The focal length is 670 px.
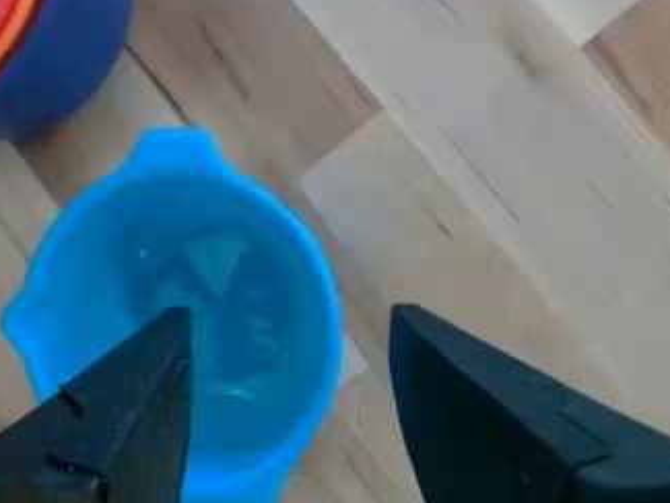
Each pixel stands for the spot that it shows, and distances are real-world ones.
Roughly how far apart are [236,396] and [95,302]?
0.143ft

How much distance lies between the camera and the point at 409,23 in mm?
173

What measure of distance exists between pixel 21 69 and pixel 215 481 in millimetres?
97

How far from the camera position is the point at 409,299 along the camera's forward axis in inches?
6.95

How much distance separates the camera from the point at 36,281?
0.144 meters

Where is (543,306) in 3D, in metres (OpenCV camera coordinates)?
(0.050, 0.013, 0.174)

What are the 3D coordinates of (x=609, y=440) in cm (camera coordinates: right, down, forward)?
(2.6, 1.8, 7.0)

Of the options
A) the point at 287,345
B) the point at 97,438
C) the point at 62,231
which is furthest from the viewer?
the point at 287,345

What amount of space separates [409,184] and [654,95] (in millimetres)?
60

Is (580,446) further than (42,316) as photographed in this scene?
No

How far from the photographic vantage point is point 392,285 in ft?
0.580

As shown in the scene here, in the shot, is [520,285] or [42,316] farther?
[520,285]

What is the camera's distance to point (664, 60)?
0.168 metres

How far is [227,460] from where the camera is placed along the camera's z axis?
150mm

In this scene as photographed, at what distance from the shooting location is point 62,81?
0.498 feet

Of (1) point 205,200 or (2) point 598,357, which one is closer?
(1) point 205,200

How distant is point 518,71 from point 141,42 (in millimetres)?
100

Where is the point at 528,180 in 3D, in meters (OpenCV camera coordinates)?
(0.046, -0.018, 0.172)

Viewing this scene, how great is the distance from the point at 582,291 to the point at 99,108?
0.444ft

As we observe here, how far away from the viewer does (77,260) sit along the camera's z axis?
148mm

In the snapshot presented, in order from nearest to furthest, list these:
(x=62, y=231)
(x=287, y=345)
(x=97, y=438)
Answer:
(x=97, y=438) → (x=62, y=231) → (x=287, y=345)

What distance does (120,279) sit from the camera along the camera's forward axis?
161mm

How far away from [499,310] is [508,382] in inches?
3.76
